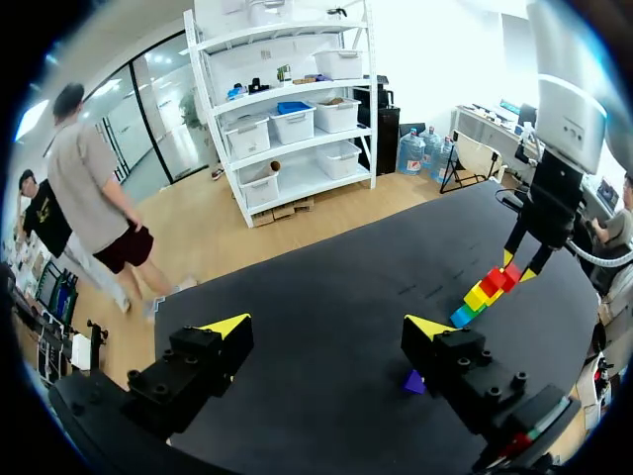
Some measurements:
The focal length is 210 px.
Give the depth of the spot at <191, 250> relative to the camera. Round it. Around 1.5m.
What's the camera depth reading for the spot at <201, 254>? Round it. Around 1.5m.
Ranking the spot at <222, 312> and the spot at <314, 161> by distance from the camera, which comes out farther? The spot at <314, 161>.
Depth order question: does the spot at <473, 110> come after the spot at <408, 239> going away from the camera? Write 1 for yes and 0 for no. 1
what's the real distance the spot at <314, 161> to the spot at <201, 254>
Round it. Around 1.3m.
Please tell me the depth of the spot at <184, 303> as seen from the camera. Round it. Around 0.4m.
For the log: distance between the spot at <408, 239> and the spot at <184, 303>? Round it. Around 0.5m.
